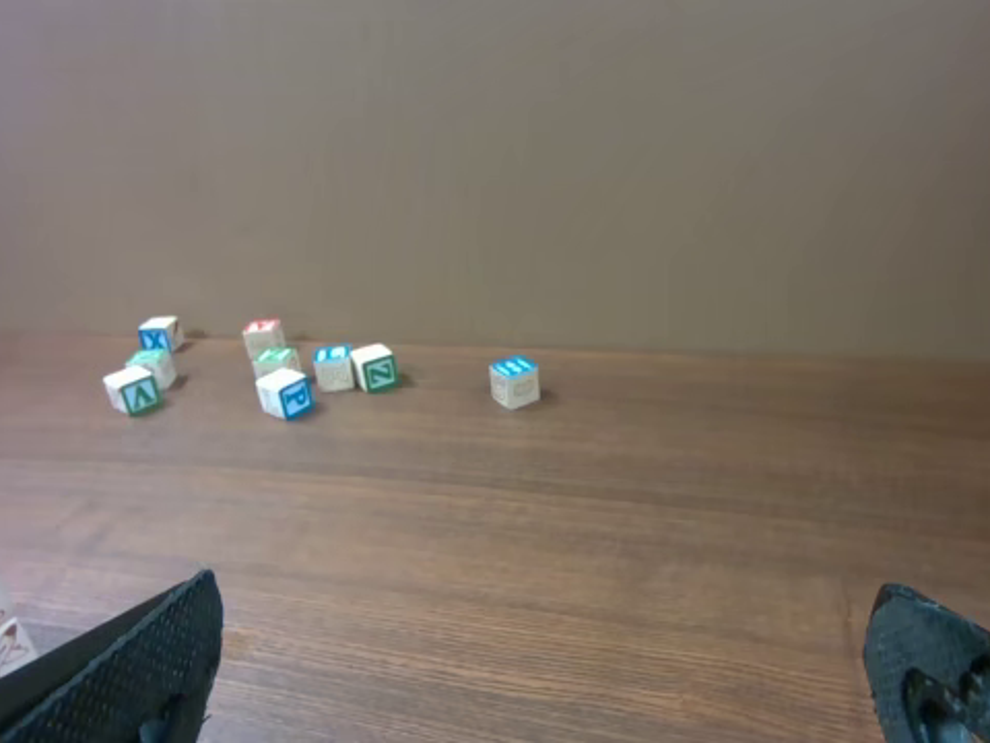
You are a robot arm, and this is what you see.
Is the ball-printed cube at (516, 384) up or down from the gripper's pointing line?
down

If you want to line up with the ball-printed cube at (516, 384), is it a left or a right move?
left

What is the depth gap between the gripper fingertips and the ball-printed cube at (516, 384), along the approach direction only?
0.407 m

